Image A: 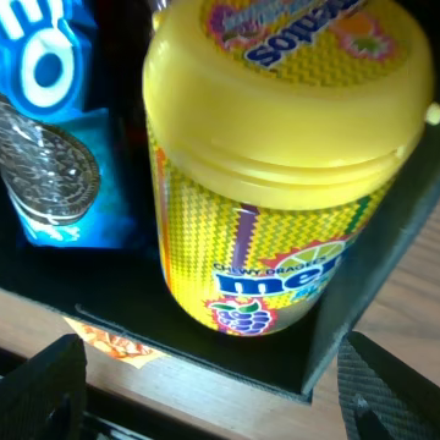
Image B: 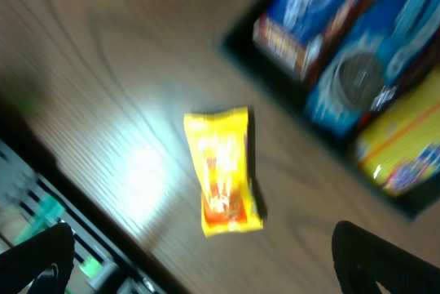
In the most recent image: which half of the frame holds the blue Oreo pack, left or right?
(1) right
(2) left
(1)
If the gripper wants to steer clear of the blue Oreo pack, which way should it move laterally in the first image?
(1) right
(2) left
(1)
